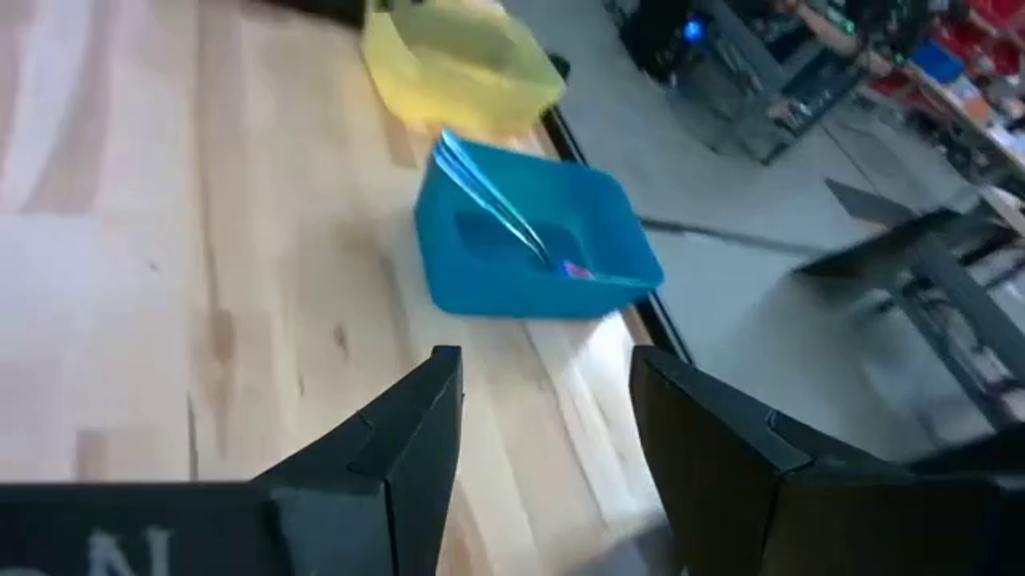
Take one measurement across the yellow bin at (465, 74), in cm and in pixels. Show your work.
Real size ≈ 20.3 cm
Edges: (363, 52), (563, 82)
Size in the image = √((563 - 363)² + (82 - 52)²) = 202 px
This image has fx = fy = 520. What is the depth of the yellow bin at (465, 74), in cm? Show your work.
Depth = focal length × real size / size in the image = 520 × 20.3 / 202 = 52.3 cm
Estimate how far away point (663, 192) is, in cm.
255.6
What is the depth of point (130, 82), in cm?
37.0
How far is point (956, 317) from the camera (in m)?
2.62
